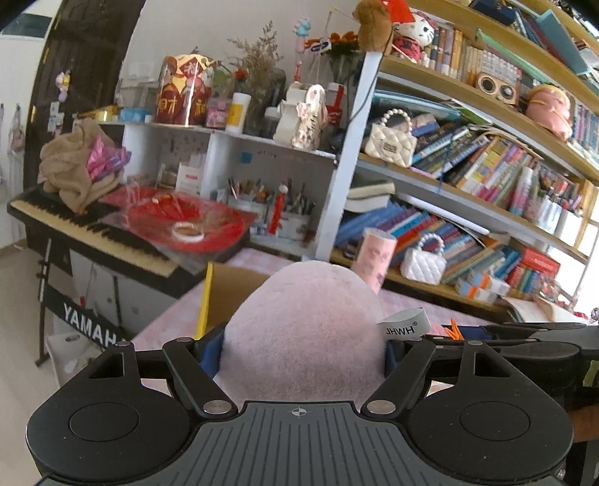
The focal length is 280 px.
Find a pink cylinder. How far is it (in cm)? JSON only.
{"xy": [377, 247], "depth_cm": 61.9}
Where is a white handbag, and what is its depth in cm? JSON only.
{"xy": [394, 145], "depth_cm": 64.5}
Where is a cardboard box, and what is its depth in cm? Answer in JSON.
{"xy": [227, 286], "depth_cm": 41.6}
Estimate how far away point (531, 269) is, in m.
0.78
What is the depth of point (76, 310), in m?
0.81
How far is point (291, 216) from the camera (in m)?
0.91
